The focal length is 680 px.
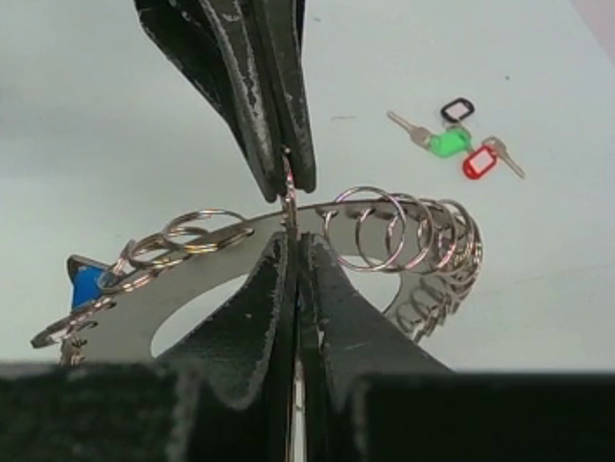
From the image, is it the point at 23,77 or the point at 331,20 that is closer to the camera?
the point at 23,77

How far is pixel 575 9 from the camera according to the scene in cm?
87.6

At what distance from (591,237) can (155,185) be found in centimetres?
40.2

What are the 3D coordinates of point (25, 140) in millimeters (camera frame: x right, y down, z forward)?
(-226, -73, 539)

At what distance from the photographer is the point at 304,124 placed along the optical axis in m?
0.17

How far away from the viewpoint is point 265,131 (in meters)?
0.17

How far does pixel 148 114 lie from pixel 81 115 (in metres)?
0.06

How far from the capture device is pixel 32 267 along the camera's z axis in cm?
48.1

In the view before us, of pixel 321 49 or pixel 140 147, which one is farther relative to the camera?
pixel 321 49

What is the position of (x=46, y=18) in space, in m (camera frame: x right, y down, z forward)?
(-0.246, -0.200, 0.622)

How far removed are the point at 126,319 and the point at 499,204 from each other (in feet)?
1.58

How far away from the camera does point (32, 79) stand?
1.891ft

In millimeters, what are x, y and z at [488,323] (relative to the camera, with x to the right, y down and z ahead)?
(145, 73, 556)

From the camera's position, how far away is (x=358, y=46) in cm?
71.4

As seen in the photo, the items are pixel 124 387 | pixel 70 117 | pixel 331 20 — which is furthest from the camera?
pixel 331 20

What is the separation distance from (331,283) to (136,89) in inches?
20.85

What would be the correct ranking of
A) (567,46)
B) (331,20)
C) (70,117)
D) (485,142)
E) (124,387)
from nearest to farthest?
(124,387) < (70,117) < (485,142) < (331,20) < (567,46)

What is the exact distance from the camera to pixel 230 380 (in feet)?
0.24

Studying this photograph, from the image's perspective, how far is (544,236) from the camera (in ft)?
2.06

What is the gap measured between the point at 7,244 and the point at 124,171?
10.7cm

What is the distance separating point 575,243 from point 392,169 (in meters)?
0.18

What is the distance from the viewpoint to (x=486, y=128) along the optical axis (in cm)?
69.4

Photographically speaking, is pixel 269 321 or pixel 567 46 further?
pixel 567 46
